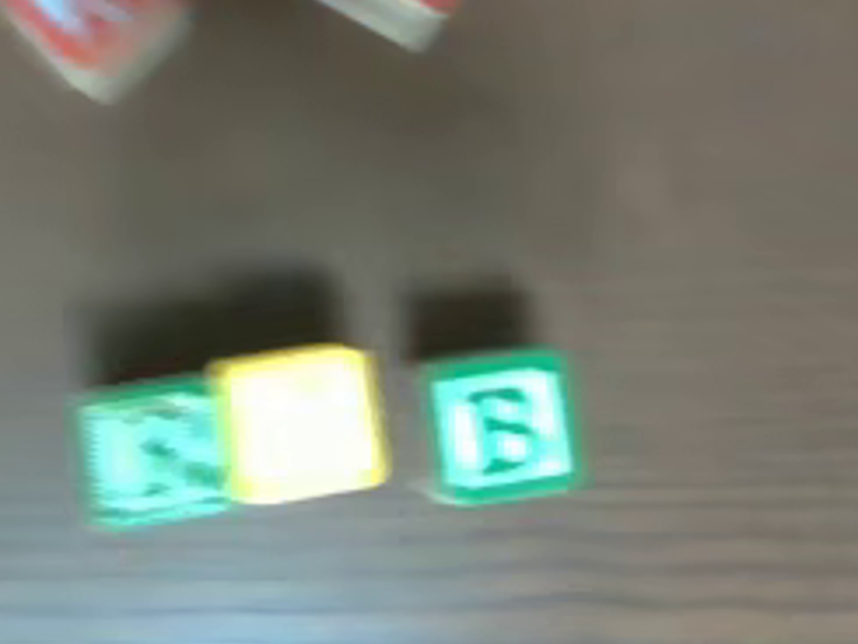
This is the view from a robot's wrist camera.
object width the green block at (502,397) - 3.0 cm
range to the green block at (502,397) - 24.4 cm
